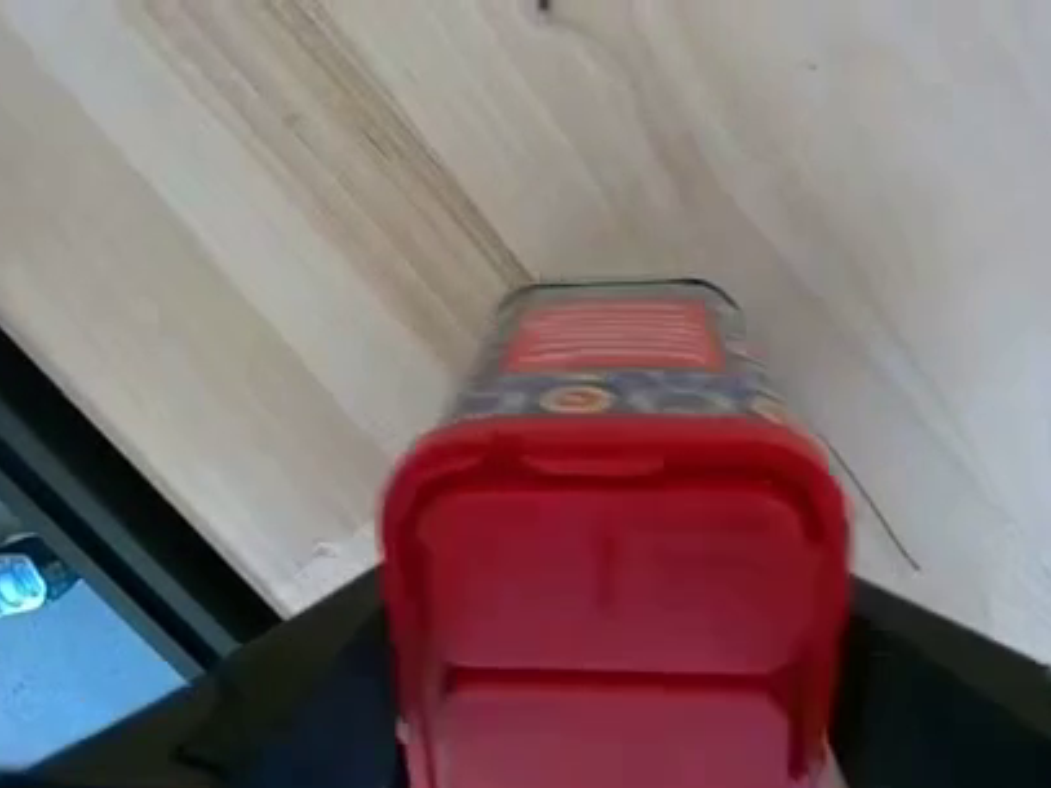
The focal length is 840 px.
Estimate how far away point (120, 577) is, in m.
0.191
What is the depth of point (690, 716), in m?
0.088
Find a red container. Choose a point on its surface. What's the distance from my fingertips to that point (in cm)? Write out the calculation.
Where the fingertips would meet: at (617, 601), depth ≈ 10.9 cm
Red container: at (618, 577), depth ≈ 8.3 cm
Forward = object depth − fingertip depth = 8.3 − 10.9 = -2.6 cm
Right of the fingertips ≈ -0.2 cm
Down from the fingertips ≈ -0.7 cm
Distance = √(forward² + right² + down²) = √((-2.6)² + (-0.2)² + (-0.7)²) = 2.7 cm
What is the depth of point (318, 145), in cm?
15.0
